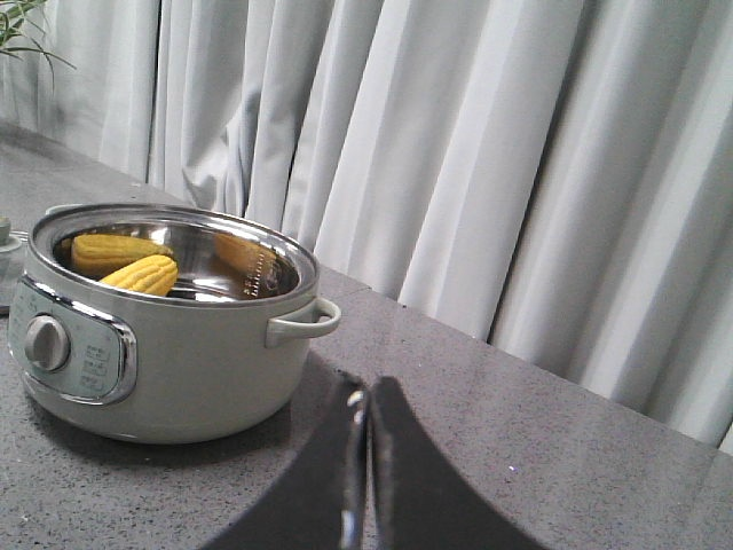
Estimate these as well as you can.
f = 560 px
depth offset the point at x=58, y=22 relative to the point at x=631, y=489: 716mm
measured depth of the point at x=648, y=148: 691mm
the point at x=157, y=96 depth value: 1126mm
